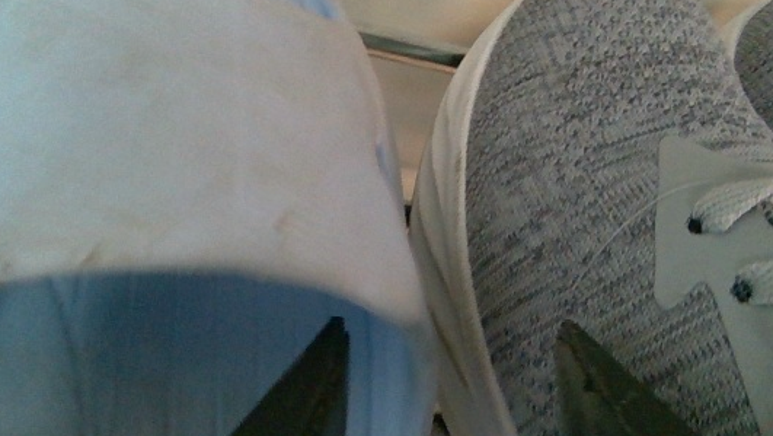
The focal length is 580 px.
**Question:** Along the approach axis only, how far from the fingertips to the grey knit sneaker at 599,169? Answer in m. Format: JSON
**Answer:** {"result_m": 0.034}

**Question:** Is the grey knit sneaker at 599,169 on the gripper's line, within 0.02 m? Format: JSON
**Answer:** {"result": false}

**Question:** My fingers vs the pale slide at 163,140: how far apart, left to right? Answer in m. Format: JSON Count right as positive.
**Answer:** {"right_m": -0.041}

